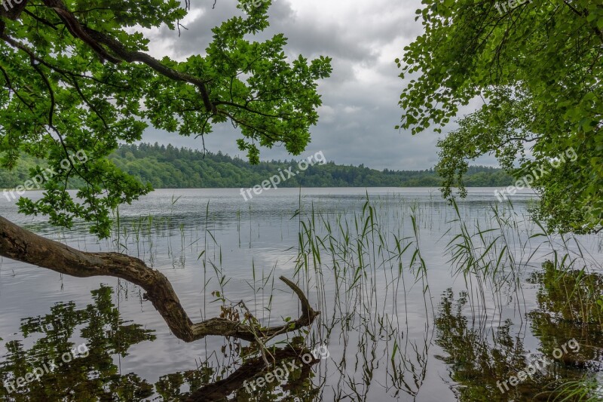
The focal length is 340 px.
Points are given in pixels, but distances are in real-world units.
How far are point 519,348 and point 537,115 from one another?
430 cm

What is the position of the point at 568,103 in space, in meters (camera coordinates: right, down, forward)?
(2.59, -0.94, 3.26)

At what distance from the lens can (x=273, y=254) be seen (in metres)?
16.3

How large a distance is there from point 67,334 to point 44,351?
2.95 feet

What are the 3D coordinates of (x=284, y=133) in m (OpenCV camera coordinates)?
(-0.40, -1.61, 7.99)

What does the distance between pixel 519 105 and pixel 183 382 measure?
13078 millimetres

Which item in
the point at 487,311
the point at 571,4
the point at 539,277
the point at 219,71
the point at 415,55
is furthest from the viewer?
the point at 539,277

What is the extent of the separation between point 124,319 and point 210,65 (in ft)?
20.6

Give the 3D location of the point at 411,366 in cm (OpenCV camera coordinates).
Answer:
(191, 286, 580)

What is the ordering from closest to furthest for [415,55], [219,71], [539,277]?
[415,55] → [219,71] → [539,277]

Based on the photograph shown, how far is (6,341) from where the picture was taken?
22.5ft

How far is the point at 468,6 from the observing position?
430 cm

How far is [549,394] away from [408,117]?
427 centimetres

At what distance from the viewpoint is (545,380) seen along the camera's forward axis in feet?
16.4

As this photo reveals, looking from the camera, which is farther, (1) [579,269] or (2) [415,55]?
(1) [579,269]

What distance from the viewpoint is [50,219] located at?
648 centimetres

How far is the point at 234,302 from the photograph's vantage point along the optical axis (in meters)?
9.45

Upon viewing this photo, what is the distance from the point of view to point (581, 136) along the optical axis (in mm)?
2830

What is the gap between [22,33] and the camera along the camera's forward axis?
530cm

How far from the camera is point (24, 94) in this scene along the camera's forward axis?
648 cm

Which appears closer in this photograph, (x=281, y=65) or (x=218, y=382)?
(x=218, y=382)

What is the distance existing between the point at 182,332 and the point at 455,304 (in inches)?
282

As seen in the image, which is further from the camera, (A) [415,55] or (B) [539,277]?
(B) [539,277]
